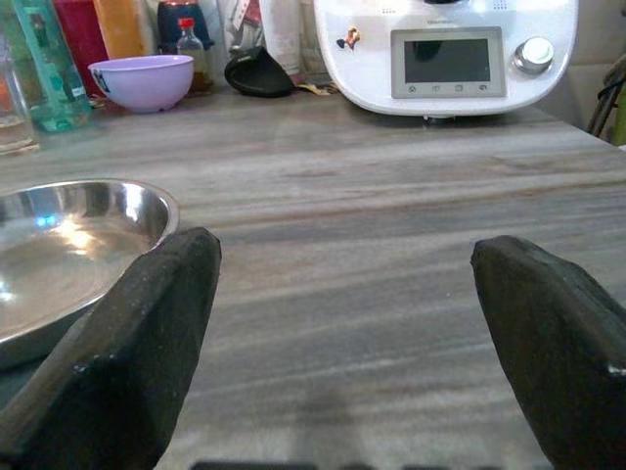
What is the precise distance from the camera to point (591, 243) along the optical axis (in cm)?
20.7

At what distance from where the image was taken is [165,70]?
1.661 ft

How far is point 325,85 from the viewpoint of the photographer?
0.563 meters

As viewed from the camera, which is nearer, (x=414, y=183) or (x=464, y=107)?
(x=414, y=183)

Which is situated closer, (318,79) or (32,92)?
(32,92)

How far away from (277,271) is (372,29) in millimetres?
329

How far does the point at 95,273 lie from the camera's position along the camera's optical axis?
20.0cm

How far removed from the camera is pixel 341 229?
0.746 feet

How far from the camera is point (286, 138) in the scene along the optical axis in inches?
14.86

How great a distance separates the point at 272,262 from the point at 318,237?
3.3 cm

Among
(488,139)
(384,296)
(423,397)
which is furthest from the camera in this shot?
(488,139)

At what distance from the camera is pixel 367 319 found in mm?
165

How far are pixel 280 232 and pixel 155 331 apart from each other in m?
0.164

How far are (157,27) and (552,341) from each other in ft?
2.212

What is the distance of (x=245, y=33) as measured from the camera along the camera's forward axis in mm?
593

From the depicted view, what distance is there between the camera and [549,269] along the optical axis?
75 mm

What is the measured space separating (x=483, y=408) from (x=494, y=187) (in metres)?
0.180

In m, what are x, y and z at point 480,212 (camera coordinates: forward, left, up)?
(0.239, -0.099, 0.011)

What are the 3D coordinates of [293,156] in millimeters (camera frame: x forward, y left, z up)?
(338, 19, 63)

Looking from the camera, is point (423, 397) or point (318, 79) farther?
point (318, 79)

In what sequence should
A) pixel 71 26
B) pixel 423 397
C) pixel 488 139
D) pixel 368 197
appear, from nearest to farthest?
pixel 423 397, pixel 368 197, pixel 488 139, pixel 71 26

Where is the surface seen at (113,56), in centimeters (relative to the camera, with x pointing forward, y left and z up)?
(58.0, 29.9, 25.7)

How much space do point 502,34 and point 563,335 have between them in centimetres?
42.8
